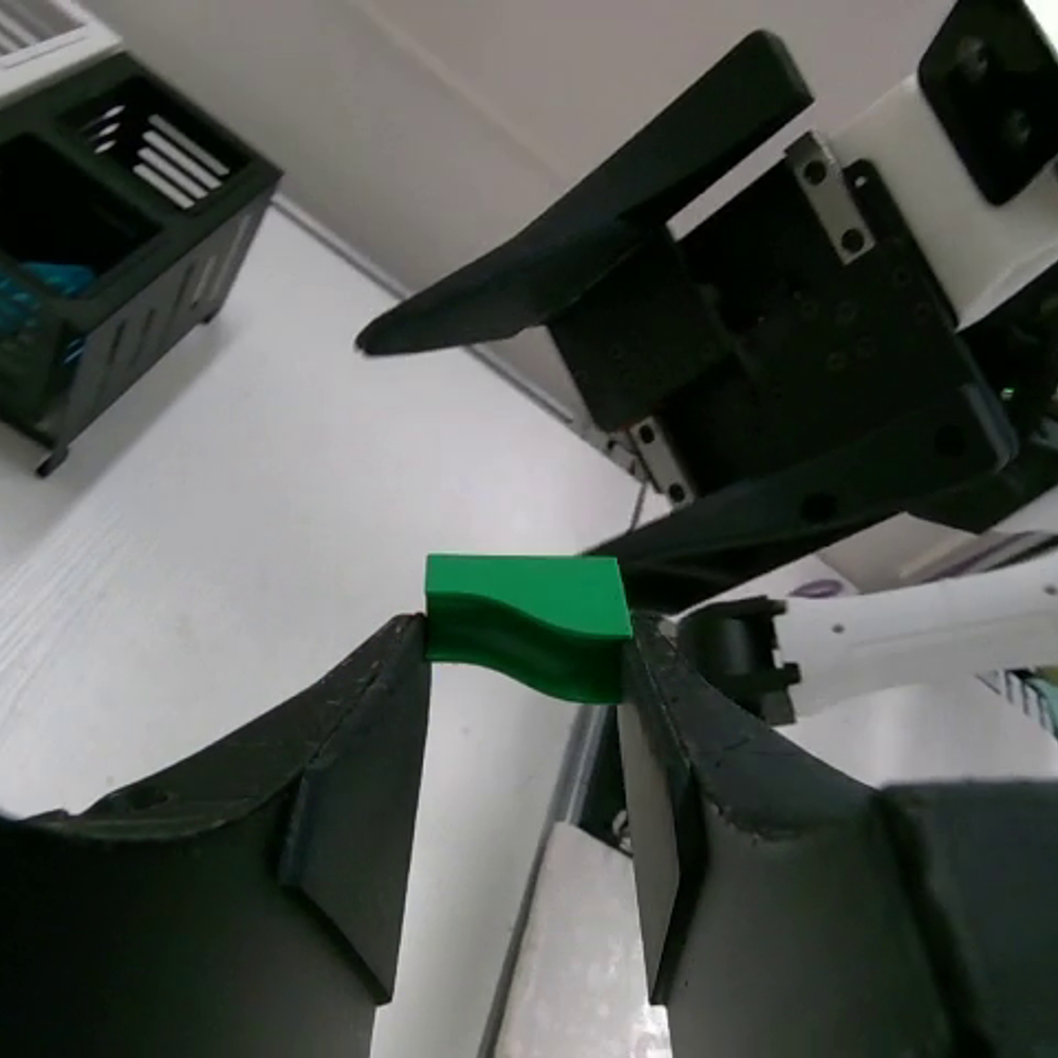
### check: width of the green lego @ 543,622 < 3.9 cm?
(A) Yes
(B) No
A

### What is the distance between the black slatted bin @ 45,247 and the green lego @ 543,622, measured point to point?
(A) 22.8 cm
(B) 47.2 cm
B

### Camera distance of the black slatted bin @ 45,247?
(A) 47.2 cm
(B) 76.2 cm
A

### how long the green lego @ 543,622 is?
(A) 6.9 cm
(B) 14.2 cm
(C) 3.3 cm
C

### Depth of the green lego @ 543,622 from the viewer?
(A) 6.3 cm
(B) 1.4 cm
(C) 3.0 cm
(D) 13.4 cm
D

